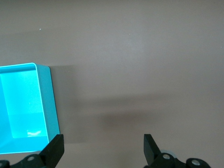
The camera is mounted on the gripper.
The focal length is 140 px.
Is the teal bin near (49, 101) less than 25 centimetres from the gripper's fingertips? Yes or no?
No.

